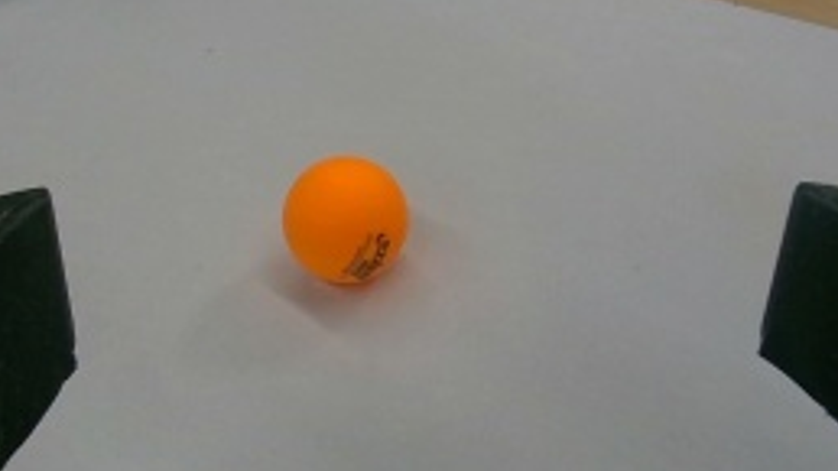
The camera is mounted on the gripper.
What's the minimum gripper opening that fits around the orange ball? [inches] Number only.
1.5
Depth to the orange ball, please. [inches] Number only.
8.3
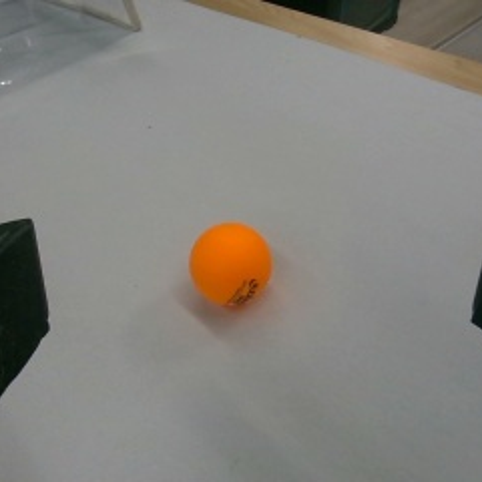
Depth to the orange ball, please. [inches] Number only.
7.8
